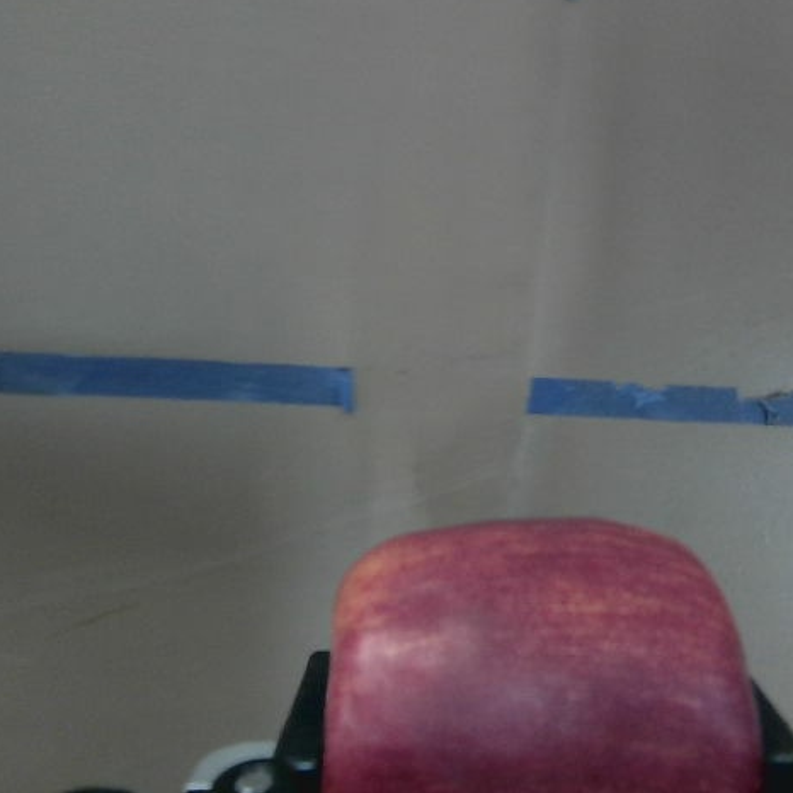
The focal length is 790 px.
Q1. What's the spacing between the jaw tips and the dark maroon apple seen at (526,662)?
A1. Roughly 2.3 cm.

